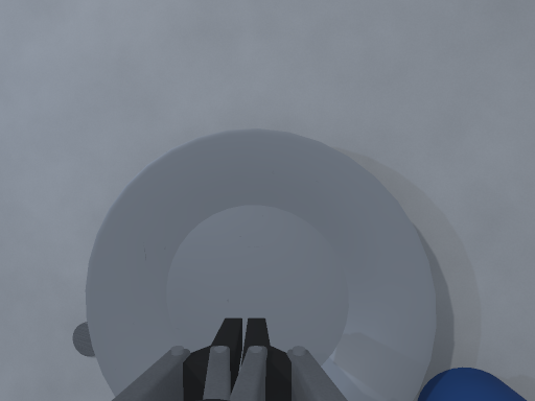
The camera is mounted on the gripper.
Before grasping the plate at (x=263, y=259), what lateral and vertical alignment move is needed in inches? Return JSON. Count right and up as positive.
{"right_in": 0.3, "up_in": 1.0}

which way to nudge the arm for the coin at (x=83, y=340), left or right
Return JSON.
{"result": "left"}

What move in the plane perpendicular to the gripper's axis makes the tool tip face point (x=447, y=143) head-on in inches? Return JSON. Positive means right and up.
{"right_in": 4.2, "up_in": 3.6}

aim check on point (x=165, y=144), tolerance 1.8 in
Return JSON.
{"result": false}

